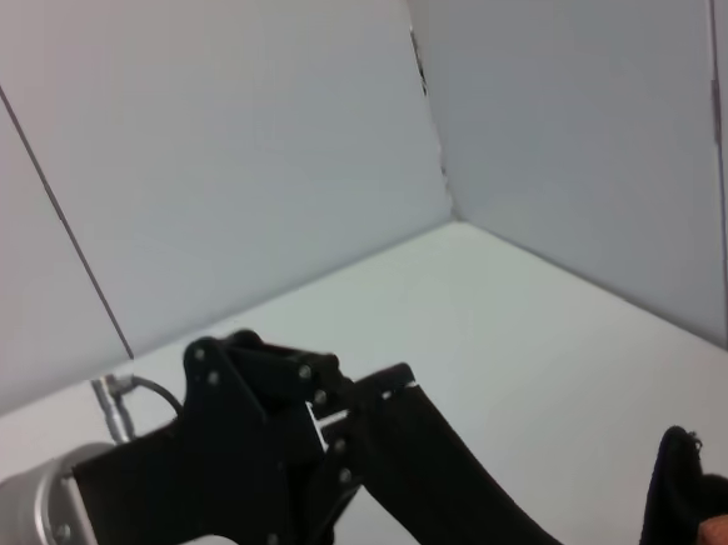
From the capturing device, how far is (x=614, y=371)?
58.4 cm

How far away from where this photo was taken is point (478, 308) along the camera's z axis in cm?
71.7

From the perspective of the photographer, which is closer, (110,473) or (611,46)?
(110,473)

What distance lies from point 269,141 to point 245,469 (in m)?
0.594

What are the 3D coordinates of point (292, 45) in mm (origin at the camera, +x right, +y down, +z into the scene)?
(-71, -226, 761)

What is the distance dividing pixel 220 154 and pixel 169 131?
5.5 cm

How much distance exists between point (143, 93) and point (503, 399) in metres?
0.428

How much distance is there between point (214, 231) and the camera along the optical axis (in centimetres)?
79.1

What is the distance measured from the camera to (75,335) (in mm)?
766

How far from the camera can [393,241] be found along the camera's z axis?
896 millimetres

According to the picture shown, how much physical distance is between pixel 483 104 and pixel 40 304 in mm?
470

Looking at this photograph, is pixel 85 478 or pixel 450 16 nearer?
pixel 85 478

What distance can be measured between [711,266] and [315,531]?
435 mm

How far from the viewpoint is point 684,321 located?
61.3cm

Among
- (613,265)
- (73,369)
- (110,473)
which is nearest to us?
(110,473)

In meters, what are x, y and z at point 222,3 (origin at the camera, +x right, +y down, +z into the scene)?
(-0.132, -0.251, 0.718)

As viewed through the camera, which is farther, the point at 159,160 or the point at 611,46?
the point at 159,160

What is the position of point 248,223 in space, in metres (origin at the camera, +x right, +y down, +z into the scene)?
(-0.122, -0.052, 0.805)

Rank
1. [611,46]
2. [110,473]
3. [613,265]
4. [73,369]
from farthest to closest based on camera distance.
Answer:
[73,369], [613,265], [611,46], [110,473]

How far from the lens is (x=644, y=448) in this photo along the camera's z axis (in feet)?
1.661

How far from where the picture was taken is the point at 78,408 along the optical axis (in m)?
0.740

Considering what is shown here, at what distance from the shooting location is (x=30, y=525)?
0.245m

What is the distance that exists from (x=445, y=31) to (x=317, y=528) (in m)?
0.624
